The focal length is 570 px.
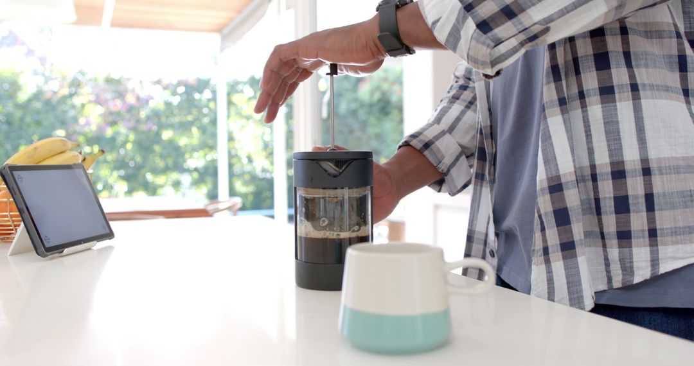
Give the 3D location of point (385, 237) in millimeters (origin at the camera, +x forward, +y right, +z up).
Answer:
(3902, 267, -377)

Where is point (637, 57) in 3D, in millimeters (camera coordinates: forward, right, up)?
(854, 437, 189)

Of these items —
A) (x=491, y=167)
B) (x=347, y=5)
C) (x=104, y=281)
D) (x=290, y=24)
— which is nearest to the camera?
(x=104, y=281)

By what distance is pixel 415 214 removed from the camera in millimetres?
3580

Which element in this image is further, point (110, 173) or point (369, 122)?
point (369, 122)

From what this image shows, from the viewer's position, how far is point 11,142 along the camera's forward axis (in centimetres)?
718

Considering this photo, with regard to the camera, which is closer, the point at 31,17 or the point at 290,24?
the point at 31,17

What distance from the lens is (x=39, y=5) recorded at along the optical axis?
243 cm

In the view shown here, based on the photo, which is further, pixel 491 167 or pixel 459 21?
pixel 491 167

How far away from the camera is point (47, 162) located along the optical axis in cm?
156

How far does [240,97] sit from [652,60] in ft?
25.2

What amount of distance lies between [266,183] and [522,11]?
27.5 feet

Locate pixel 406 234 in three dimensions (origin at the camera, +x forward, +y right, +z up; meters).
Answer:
(3.72, 0.39, -0.34)

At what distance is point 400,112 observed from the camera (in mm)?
10062

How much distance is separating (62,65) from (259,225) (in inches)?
263

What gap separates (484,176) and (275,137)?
3.89m

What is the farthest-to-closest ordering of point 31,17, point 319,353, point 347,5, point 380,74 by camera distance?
point 380,74 → point 347,5 → point 31,17 → point 319,353

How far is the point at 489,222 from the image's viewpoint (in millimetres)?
1117

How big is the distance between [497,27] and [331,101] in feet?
0.98

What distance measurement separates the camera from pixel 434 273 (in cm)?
48

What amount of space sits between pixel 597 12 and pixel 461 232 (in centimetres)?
250

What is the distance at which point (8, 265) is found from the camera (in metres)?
1.04

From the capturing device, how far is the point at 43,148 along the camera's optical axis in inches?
61.2
